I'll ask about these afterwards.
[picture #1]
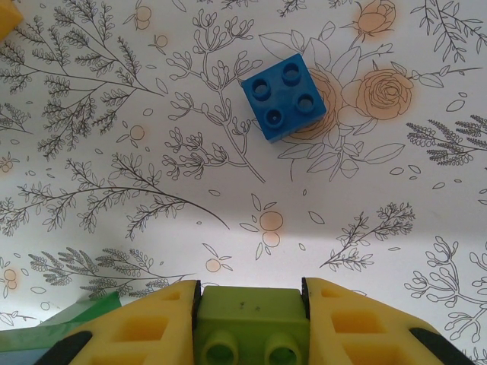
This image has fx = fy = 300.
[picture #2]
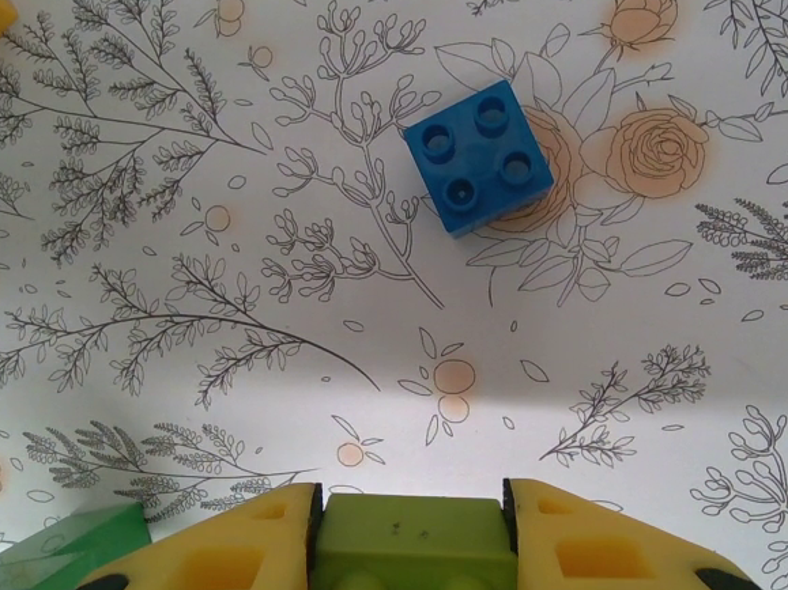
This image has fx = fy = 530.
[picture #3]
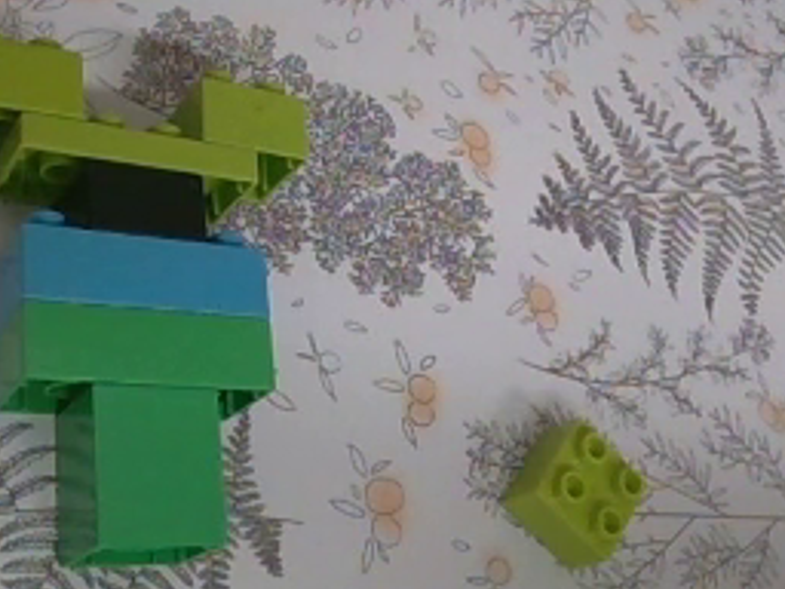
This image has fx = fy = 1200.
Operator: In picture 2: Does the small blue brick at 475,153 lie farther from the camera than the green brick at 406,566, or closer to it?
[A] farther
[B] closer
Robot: [A]
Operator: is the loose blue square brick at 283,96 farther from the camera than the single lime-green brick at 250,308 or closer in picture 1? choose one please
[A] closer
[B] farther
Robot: [B]
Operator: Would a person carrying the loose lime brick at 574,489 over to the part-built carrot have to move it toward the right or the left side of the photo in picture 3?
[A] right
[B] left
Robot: [B]
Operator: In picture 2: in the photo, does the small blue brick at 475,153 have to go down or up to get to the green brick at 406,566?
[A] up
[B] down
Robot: [B]
